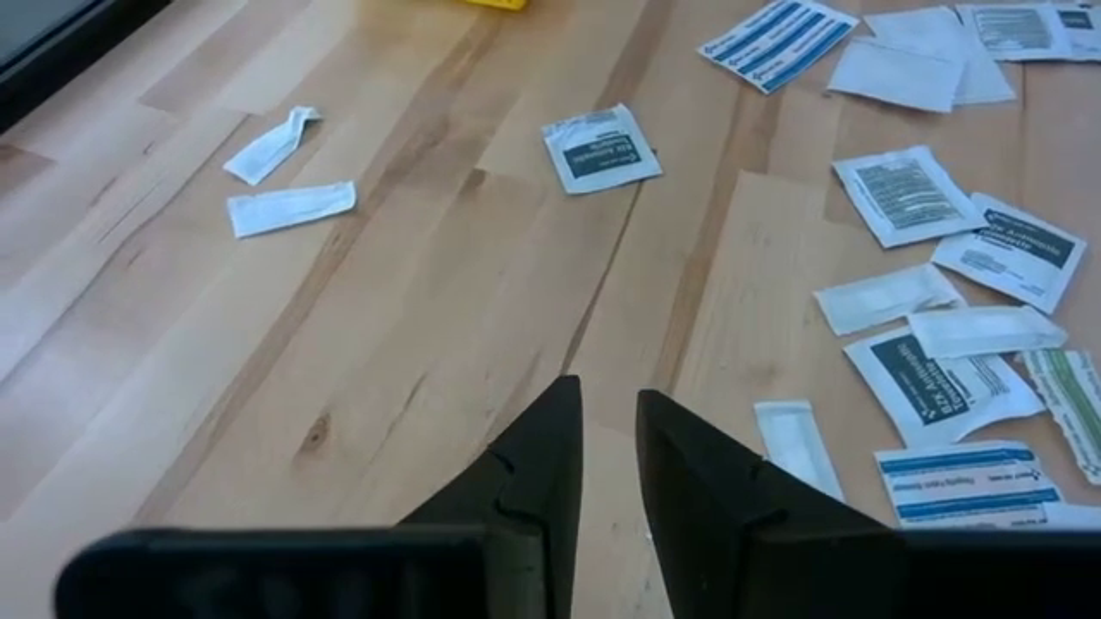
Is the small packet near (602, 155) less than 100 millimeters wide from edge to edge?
Yes.
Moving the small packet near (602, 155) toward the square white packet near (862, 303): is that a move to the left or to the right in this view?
Right.
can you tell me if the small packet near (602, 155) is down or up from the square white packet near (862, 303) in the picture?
Up.
